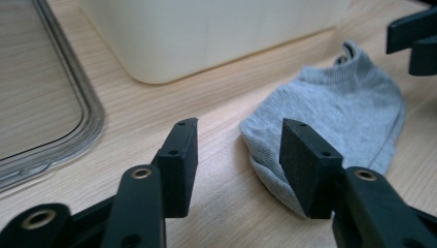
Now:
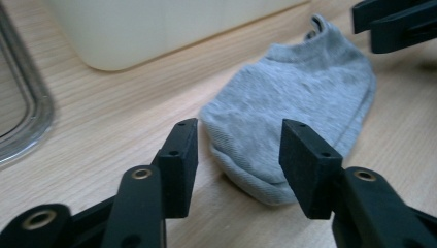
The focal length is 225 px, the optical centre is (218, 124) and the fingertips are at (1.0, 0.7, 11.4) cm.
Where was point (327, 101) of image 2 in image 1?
[359, 123]
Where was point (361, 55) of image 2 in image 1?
[388, 80]
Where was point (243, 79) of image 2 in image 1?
[280, 97]
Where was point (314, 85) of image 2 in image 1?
[346, 107]
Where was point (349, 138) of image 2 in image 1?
[384, 160]
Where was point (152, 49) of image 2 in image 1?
[192, 65]
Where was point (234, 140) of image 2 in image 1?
[275, 154]
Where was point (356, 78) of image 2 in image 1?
[386, 102]
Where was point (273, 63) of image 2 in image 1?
[305, 84]
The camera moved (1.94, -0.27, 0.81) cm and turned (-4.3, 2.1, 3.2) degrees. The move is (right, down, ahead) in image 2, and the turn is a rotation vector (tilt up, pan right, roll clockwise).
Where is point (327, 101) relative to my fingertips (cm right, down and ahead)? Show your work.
Same point in image 1: (359, 123)
Lens distortion: small
With the camera's turn undone = (359, 123) rotated by (4.3, -2.1, -3.2) degrees = (348, 99)
Disparity in x = 348 − 327 = 21 px
Pixels from centre = 348 − 218 = 130 px
Depth = (focal length × move right − pixels from centre × move ahead) / disparity = (225 × 1.94 − 130 × 0.81) / 21 = (436.5 − 105.3) / 21 = 331.2 / 21 = 15.8 cm
Right of the camera = (x − centre x) × depth / focal length = (327 − 218) × 15.8 / 225 = 7.7 cm
Down from the camera = (y − centre y) × depth / focal length = (101 − 124) × 15.8 / 225 = -1.6 cm
Offset = (right, down, depth) − fingertips = (7.7, -1.6, 15.8) − (1.0, 0.7, 11.4) = (6.7, -2.3, 4.4) cm
Between the fingers? no
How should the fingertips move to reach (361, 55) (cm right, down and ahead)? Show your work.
Same point in image 1: (388, 80)
Lens distortion: small, but the parallax is too slight for a reliable depth
Depth by eye ≈ 18.6 cm
Right of the camera = (x − centre x) × depth / focal length = (361 − 218) × 18.6 / 225 = 11.8 cm
Down from the camera = (y − centre y) × depth / focal length = (55 − 124) × 18.6 / 225 = -5.7 cm
Offset = (right, down, depth) − fingertips = (11.8, -5.7, 18.6) − (1.0, 0.7, 11.4) = (10.8, -6.4, 7.2) cm
Between the fingers? no
